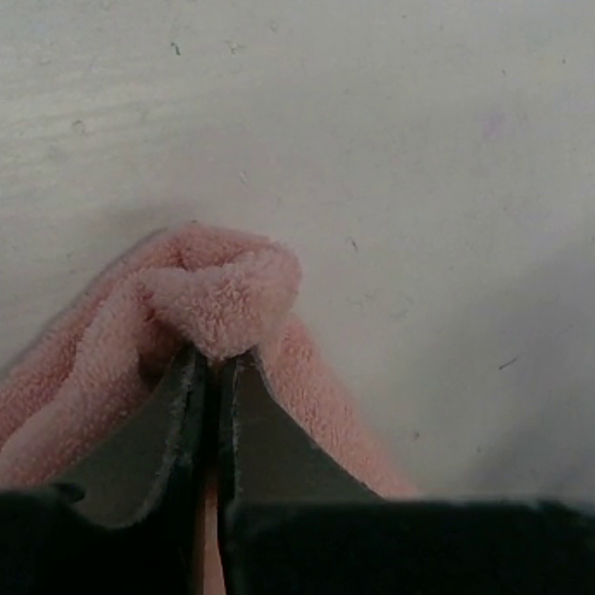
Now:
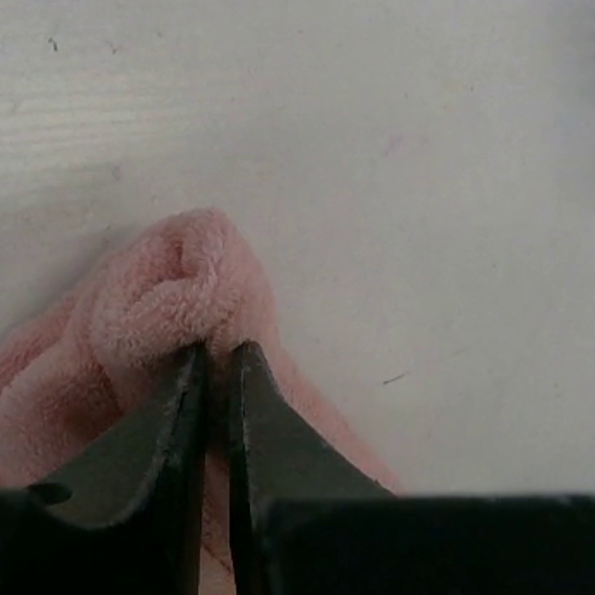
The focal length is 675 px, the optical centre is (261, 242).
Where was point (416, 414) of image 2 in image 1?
[530, 397]
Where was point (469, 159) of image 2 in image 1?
[565, 134]
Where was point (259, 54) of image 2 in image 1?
[367, 42]
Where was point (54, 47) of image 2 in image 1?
[176, 51]
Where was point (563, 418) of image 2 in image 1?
out of view
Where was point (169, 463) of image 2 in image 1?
on the gripper
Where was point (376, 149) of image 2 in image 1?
[480, 131]
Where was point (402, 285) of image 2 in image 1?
[511, 267]
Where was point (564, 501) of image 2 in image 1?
on the gripper
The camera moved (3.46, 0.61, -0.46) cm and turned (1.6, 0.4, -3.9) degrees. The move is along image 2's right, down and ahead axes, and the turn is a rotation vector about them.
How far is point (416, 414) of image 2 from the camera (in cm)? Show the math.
Same point in image 1: (530, 397)
Lens distortion: small
With the camera's turn undone = (530, 397) rotated by (-1.6, -0.4, 3.9) degrees = (515, 434)
Shift in x = 515 − 416 = 99 px
Pixels from centre = 515 − 261 = 254 px
Depth = (focal length × move right − pixels from centre × move ahead) / shift = (675 × 3.46 − 254 × (-0.46)) / 99 = (2335.5 − (-116.84)) / 99 = 2452.34 / 99 = 24.8 cm
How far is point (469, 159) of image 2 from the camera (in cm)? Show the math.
Same point in image 1: (565, 134)
Lens distortion: small
With the camera's turn undone = (565, 134) rotated by (-1.6, -0.4, 3.9) degrees = (564, 174)
Shift in x = 564 − 469 = 95 px
Pixels from centre = 564 − 261 = 303 px
Depth = (focal length × move right − pixels from centre × move ahead) / shift = (675 × 3.46 − 303 × (-0.46)) / 95 = (2335.5 − (-139.38)) / 95 = 2474.88 / 95 = 26.1 cm
